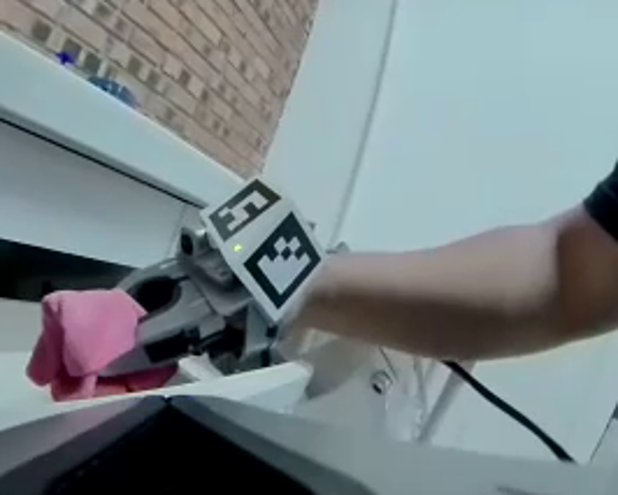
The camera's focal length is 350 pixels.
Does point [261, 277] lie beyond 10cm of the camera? Yes
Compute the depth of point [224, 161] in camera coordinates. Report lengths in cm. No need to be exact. Estimated at 118cm.
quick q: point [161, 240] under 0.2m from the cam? No
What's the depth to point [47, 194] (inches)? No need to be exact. It's roughly 9in from the lens.
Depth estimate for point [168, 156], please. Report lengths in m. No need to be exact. I'd say 0.31m.
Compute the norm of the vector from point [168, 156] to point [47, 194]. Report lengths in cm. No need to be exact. Roughly 12cm.
